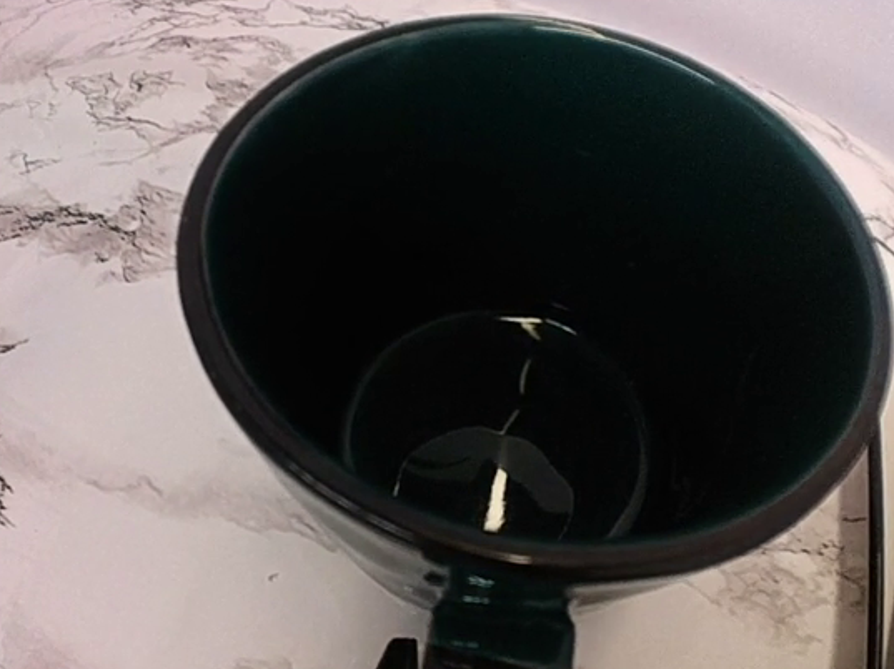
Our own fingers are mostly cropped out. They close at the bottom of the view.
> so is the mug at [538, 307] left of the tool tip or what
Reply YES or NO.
NO.
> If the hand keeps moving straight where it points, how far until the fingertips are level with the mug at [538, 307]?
Looks like 2.4 inches.
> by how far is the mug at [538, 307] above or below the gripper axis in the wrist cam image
That's 1.7 inches up, gripper frame.
